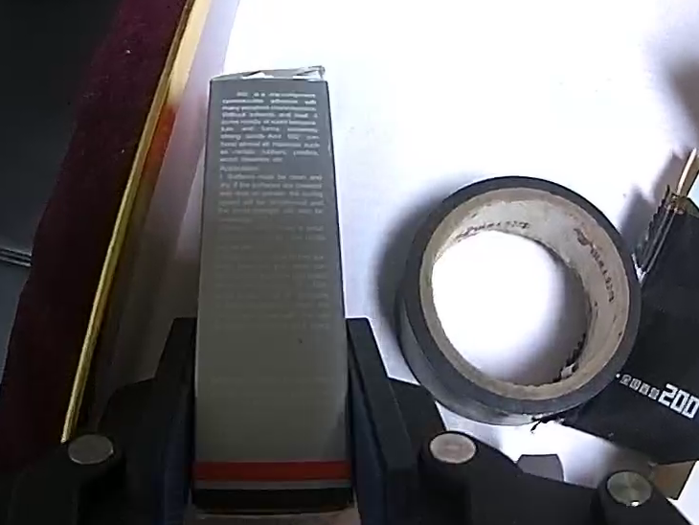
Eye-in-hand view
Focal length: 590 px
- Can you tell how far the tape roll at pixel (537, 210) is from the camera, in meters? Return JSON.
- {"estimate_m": 0.133}
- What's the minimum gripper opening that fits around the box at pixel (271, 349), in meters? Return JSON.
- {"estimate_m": 0.026}
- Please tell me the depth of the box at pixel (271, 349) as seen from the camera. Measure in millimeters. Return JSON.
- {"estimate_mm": 100}
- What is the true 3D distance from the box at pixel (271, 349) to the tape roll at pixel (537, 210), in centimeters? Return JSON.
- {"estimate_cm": 7.6}
